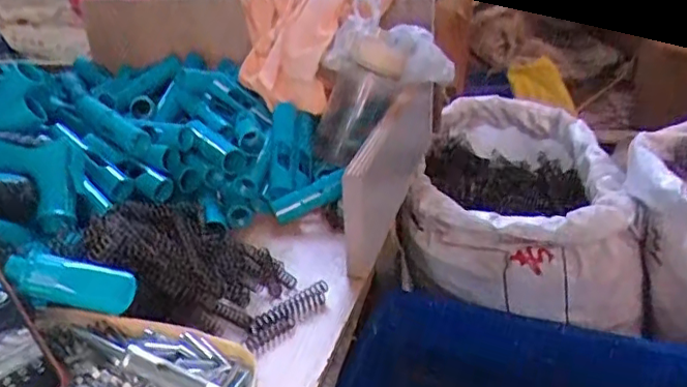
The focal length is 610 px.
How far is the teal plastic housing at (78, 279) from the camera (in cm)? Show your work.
Opposite edges: (4, 268), (134, 298)
Real size ≈ 9.5 cm
Size in pixels = √((134 − 4)² + (298 − 268)²) = 133 px
Distance = focal length × real size / size in pixels = 610 × 9.5 / 133 = 43.6 cm
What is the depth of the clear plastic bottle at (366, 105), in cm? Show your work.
Opposite edges: (355, 31), (342, 167)
Real size ≈ 16.1 cm
Size in pixels = √((355 − 342)² + (167 − 31)²) = 137 px
Distance = focal length × real size / size in pixels = 610 × 16.1 / 137 = 71.7 cm
